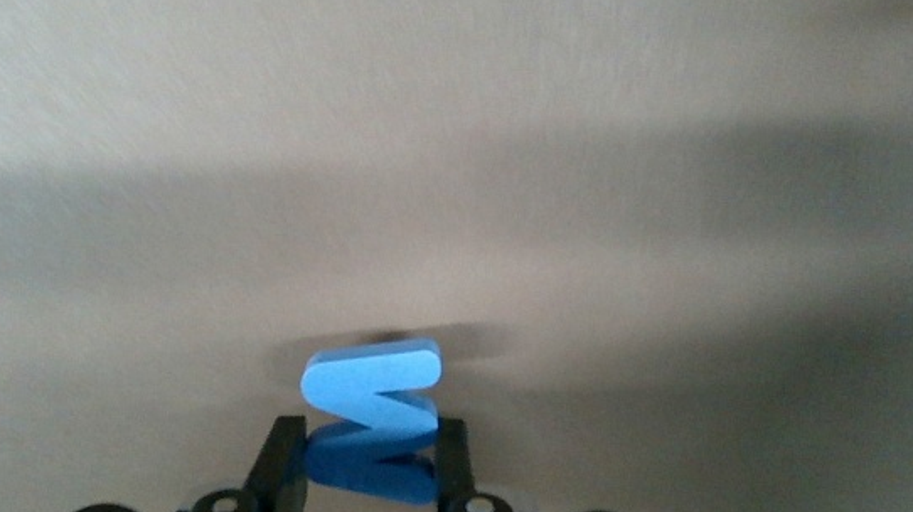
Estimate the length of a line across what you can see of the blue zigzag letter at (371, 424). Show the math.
Real span ≈ 3.5 cm
Opposite edges: (371, 346), (371, 494)
Span in pixels = 494 − 346 = 148 px
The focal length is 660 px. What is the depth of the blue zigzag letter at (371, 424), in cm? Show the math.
Distance = focal length × real span ÷ span in pixels = 660 × 3.5 ÷ 148 = 15.6 cm
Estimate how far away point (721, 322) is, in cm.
17.1
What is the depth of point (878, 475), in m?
0.179
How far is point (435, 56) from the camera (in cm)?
16.0
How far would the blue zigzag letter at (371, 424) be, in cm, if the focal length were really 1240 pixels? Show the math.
Distance = focal length × real span ÷ span in pixels = 1240 × 3.5 ÷ 148 = 29.3 cm
